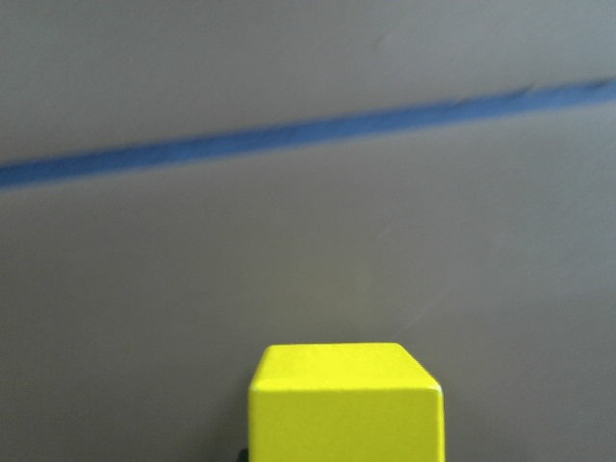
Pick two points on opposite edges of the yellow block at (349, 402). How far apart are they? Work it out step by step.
True span ≈ 5.0 cm
Edge pixels: (249, 402), (442, 402)
Span in pixels = 442 - 249 = 193 px
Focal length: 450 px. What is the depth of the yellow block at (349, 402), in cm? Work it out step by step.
Distance from the camera = focal length · true span / span in pixels = 450 · 5.0 / 193 = 11.7 cm
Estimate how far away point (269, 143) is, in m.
0.182
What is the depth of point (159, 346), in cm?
17.4
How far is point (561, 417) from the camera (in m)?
0.179
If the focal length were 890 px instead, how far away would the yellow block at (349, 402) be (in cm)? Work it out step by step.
Distance from the camera = focal length · true span / span in pixels = 890 · 5.0 / 193 = 23.1 cm
